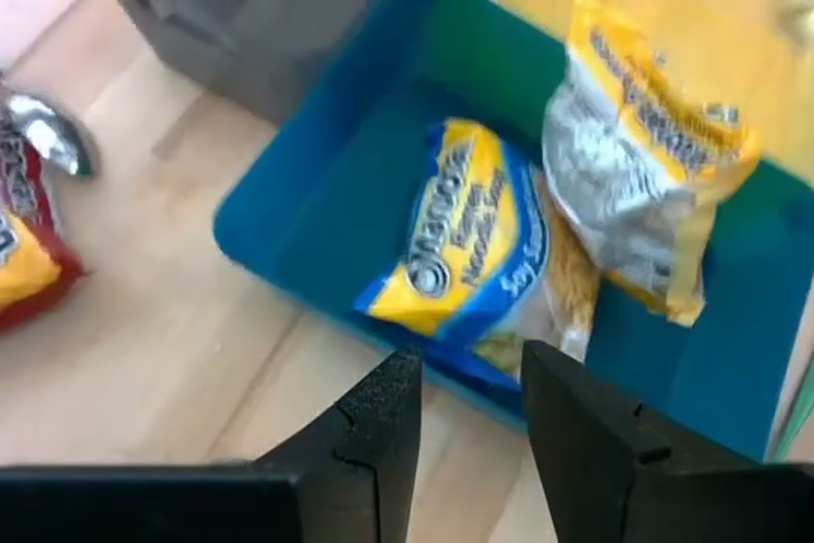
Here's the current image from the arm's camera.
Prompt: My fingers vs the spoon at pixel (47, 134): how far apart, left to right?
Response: Left by 21.1 cm

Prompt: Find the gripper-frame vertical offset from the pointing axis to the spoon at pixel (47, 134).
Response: Up by 3.9 cm

